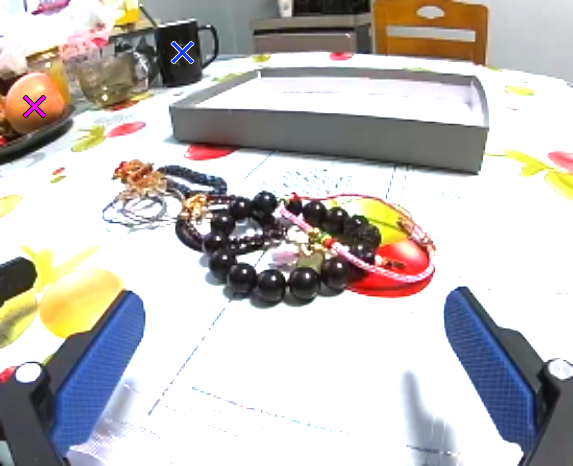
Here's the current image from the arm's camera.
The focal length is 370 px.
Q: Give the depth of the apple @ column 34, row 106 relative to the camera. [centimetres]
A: 38.9 cm
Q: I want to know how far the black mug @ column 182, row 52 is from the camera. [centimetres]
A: 57.1 cm
